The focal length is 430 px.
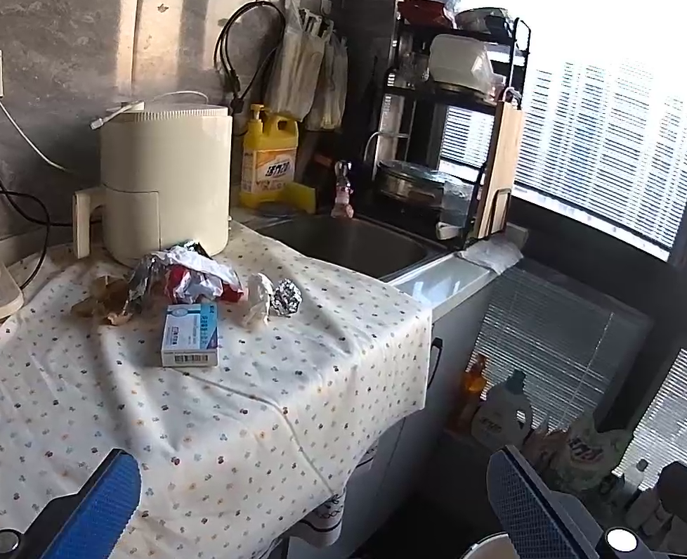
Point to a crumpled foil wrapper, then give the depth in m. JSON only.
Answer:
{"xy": [182, 281], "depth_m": 0.502}

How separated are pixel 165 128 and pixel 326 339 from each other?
1.246ft

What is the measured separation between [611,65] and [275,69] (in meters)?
0.826

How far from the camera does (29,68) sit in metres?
0.534

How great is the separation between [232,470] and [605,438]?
3.296 feet

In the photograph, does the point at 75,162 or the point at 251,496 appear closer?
the point at 251,496

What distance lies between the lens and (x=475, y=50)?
2.713 feet

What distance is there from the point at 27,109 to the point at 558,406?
1.435m

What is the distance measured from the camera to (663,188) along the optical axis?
2.721 feet

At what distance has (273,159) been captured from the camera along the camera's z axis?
0.985 metres

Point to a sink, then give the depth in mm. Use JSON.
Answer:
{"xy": [347, 239], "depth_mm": 1044}

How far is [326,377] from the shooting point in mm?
480

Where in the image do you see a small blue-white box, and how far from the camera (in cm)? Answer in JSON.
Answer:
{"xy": [190, 335], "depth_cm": 47.1}

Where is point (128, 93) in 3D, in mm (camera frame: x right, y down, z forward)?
(-407, -376, 717)

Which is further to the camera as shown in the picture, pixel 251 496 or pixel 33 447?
pixel 251 496

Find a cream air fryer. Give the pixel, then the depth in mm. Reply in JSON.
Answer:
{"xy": [164, 190], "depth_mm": 602}

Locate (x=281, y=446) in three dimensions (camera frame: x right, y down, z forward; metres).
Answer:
(-0.065, 0.175, 0.430)

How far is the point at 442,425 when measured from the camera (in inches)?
46.32

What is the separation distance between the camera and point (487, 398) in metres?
1.145

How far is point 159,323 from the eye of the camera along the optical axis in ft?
1.710

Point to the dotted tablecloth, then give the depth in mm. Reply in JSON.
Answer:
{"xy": [171, 429], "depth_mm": 365}

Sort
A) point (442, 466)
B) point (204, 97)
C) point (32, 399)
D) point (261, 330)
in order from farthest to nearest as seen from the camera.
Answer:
point (442, 466), point (204, 97), point (261, 330), point (32, 399)

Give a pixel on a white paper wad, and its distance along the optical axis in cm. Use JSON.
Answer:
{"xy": [259, 300], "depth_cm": 55.4}
